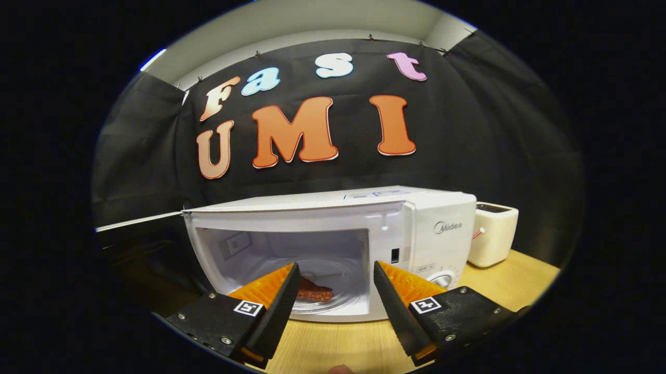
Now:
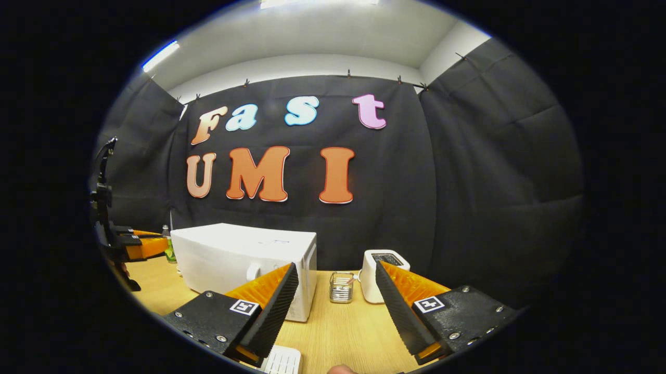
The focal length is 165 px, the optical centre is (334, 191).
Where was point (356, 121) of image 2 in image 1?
[397, 73]
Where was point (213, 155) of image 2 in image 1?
[230, 122]
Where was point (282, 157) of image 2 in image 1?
[324, 108]
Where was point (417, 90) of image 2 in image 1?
[440, 53]
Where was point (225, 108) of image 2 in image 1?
[236, 78]
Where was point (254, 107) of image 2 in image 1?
[273, 69]
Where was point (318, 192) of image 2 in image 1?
[376, 144]
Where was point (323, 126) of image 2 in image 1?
[365, 76]
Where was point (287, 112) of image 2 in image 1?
[317, 67]
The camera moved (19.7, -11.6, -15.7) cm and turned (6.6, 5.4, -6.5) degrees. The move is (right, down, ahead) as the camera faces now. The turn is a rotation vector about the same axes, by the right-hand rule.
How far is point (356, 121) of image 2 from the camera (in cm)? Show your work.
Match in image 1: (397, 73)
Lens distortion: too large to triangulate
Depth by eye ≈ 80.9 cm
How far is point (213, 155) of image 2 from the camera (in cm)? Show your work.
Match in image 1: (230, 122)
Lens distortion: too large to triangulate
Depth by eye ≈ 75.7 cm
